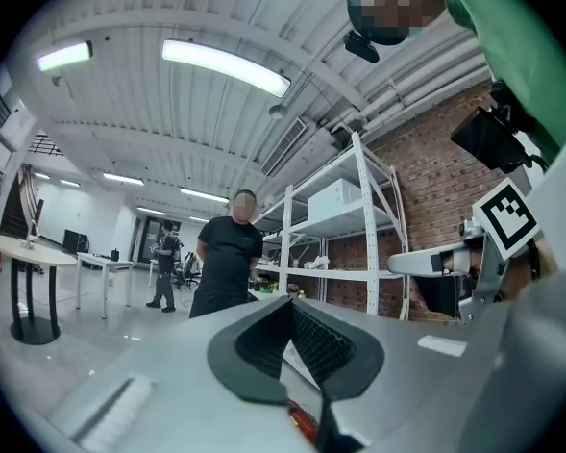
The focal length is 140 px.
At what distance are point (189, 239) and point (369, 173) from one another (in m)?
6.340

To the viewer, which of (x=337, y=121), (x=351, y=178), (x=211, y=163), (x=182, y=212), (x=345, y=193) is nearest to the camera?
(x=345, y=193)

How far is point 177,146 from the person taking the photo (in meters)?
2.001

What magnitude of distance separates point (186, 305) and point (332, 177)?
11.588 feet

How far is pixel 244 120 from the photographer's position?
1775mm

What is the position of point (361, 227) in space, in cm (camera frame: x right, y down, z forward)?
(75.1, 0.9, 127.8)

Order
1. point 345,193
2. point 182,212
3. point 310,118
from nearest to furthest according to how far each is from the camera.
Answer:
point 345,193, point 310,118, point 182,212

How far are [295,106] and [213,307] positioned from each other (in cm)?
229.1

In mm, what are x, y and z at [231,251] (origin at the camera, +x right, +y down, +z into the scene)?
(-398, 192, 1073)

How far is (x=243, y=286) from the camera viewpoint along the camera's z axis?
41.65 inches

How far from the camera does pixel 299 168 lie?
2.288m

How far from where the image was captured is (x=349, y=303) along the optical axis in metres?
1.392

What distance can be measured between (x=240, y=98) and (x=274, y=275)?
3.031m

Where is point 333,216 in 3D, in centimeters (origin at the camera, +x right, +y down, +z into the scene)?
(36.6, -7.0, 100.5)

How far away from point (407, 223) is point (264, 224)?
2386mm

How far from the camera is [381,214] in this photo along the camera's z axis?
0.928 meters

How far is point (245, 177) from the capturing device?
3256mm

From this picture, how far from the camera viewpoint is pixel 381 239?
4.046 ft

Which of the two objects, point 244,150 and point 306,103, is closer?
point 306,103

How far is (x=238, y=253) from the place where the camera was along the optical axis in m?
1.099

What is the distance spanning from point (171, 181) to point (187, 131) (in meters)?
2.144

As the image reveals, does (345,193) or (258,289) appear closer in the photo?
(345,193)

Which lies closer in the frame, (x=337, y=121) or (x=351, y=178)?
(x=351, y=178)
